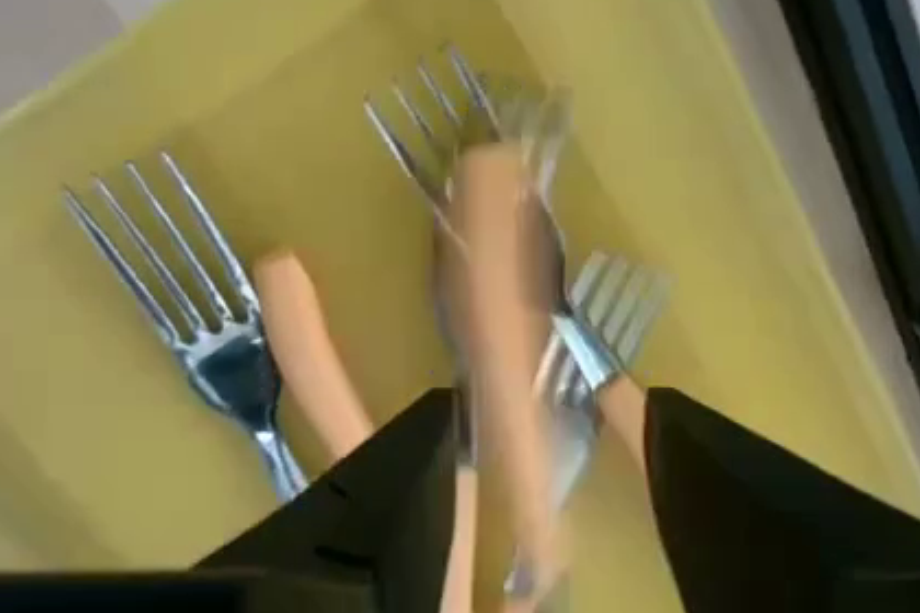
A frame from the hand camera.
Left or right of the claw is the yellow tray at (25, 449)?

left

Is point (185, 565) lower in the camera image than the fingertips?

yes

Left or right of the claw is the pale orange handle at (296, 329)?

left

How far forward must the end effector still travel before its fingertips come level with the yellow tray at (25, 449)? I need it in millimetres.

48 millimetres

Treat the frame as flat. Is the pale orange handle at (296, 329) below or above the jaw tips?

above

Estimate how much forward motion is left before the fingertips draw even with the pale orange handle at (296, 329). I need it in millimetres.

49 millimetres

